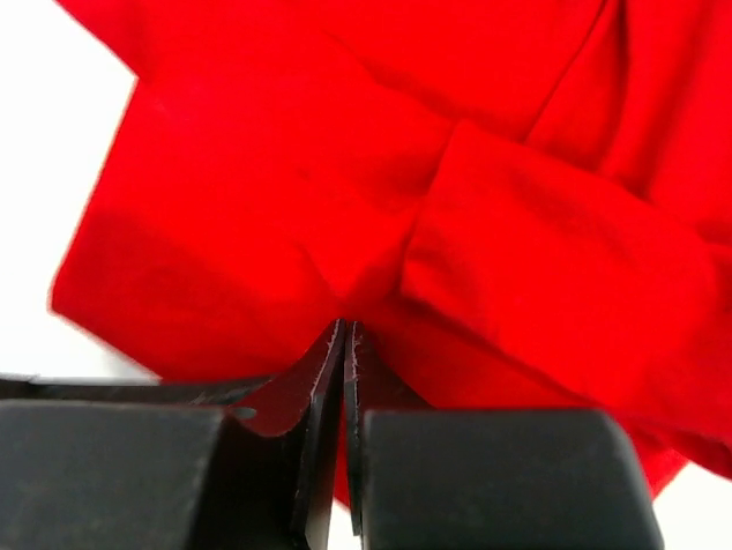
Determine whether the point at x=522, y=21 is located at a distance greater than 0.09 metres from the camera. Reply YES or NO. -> YES.
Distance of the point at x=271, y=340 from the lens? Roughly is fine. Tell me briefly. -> Roughly 0.15 metres.
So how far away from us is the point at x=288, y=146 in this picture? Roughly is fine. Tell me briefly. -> Depth: 0.14 metres.
